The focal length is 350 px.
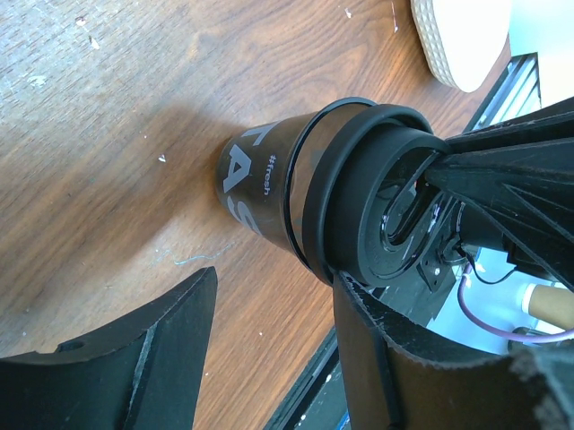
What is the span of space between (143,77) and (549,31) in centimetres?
57.4

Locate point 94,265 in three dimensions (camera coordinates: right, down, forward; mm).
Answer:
(-107, 26, 188)

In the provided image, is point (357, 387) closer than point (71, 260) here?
Yes

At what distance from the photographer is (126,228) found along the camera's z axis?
0.640ft

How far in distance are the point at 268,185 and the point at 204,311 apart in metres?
0.06

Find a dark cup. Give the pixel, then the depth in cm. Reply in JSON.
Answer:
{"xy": [255, 179], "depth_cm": 17.1}

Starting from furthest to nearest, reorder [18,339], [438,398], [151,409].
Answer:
1. [18,339]
2. [151,409]
3. [438,398]

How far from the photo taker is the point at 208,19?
204 mm

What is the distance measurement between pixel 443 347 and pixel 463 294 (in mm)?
480

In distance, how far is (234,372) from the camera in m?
0.26

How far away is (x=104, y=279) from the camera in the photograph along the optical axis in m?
0.19

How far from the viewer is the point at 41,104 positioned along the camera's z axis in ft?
0.53

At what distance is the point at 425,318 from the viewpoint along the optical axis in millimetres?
438

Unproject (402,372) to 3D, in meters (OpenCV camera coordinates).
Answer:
(0.019, 0.027, 0.060)

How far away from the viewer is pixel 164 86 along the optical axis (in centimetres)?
19.5

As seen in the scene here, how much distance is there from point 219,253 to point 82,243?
8.2cm

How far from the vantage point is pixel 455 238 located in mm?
428

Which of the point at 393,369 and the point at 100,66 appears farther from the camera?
the point at 100,66
